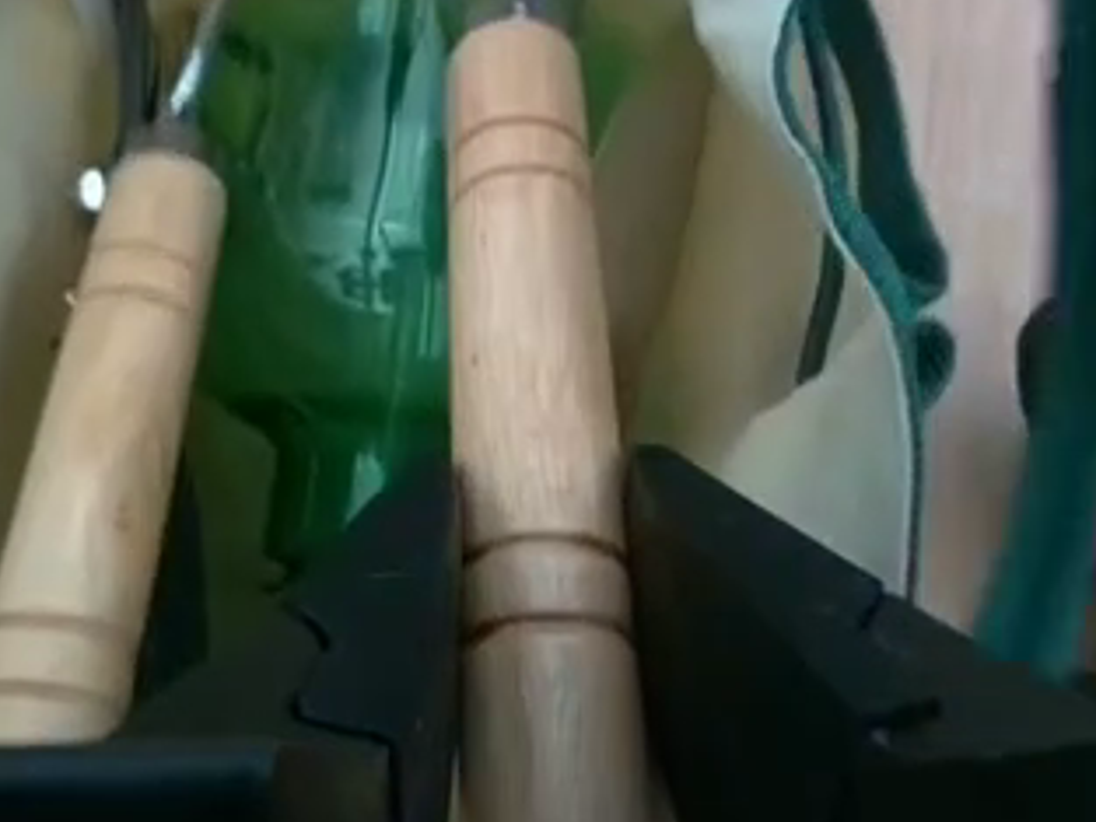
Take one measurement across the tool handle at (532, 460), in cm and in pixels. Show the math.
Real size ≈ 1.5 cm
Edges: (458, 467), (622, 453)
Size in pixels = √((622 - 458)² + (467 - 453)²) = 165 px
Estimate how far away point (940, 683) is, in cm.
6.2
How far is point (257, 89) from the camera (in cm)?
16.8
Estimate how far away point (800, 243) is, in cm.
12.5
